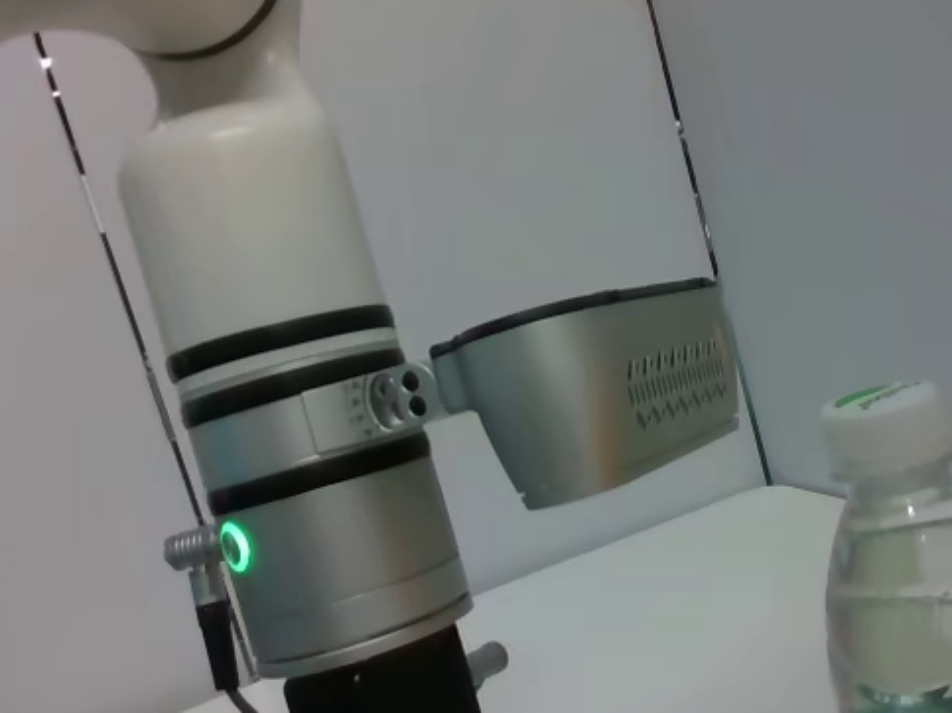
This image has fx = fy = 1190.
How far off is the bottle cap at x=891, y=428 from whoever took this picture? 0.308 m
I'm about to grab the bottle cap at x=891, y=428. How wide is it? 0.031 m
